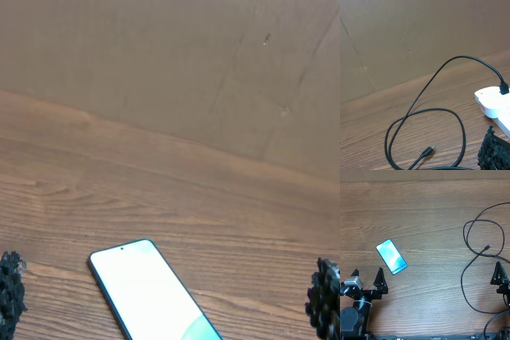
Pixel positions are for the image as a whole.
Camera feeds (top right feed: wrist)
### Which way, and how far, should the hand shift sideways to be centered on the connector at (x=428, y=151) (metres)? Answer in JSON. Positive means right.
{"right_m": 0.036}

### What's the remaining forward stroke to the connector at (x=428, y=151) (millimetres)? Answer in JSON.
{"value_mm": 141}

